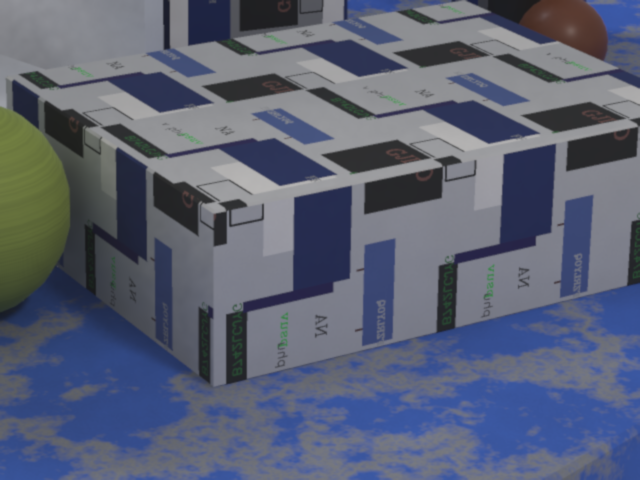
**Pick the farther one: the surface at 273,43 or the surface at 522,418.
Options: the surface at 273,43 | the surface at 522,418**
the surface at 273,43

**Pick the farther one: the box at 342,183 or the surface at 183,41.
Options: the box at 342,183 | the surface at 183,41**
the surface at 183,41

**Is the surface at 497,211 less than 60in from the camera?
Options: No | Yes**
Yes

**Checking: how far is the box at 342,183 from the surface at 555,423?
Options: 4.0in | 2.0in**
4.0in

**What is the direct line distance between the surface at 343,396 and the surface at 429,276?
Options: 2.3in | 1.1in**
2.3in

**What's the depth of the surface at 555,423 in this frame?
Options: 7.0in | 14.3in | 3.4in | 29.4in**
29.4in

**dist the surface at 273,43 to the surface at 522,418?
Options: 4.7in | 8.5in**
8.5in

